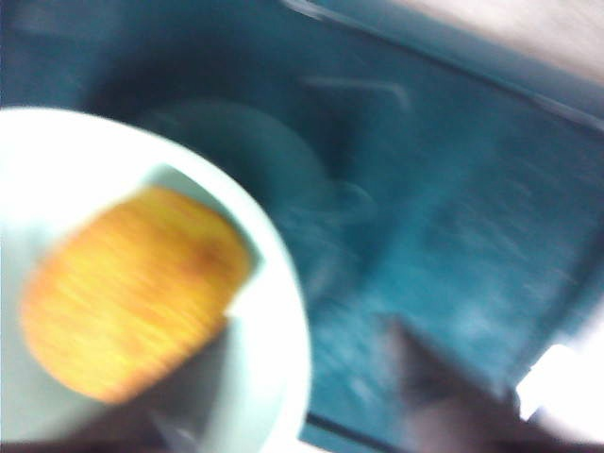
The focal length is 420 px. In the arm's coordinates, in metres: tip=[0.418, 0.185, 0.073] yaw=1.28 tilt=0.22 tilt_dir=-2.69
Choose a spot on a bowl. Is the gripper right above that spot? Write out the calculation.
Bowl: pixel (242, 415)
Going straight down, the gripper lands at: (312, 327)
Offset right in the picture ≈ -0.021 m
Offset up in the picture ≈ -0.028 m
Picture right, in the arm's axes = (cos(yaw), sin(yaw)) = (cos(1.28), sin(1.28)) = (0.287, 0.958)
Picture up, in the arm's axes = (-sin(yaw), cos(yaw)) = (-0.958, 0.287)
Move = offset right · picture right + offset up · picture up = -0.021 · (0.287, 0.958) + (-0.028) · (-0.958, 0.287) = (0.021, -0.028) m
Goal = tip + move = (0.418, 0.185) + (0.021, -0.028) = (0.439, 0.157) m
Length of the move = √(0.021² + (-0.028)²) = 0.035 m
Lined up (within 0.02 m)? 0.035 ≥ 0.02, so no
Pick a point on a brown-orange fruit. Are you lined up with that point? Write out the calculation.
Brown-orange fruit: pixel (125, 301)
Going straight down, the gripper lands at: (312, 327)
Offset right in the picture ≈ -0.045 m
Offset up in the picture ≈ 0.012 m
Picture right, in the arm's axes = (cos(yaw), sin(yaw)) = (cos(1.28), sin(1.28)) = (0.287, 0.958)
Picture up, in the arm's axes = (-sin(yaw), cos(yaw)) = (-0.958, 0.287)
Move = offset right · picture right + offset up · picture up = -0.045 · (0.287, 0.958) + 0.012 · (-0.958, 0.287) = (-0.024, -0.040) m
Goal = tip + move = (0.418, 0.185) + (-0.024, -0.040) = (0.394, 0.145) m
Length of the move = √((-0.024)² + (-0.040)²) = 0.047 m
Lined up (within 0.02 m)? 0.047 ≥ 0.02, so no
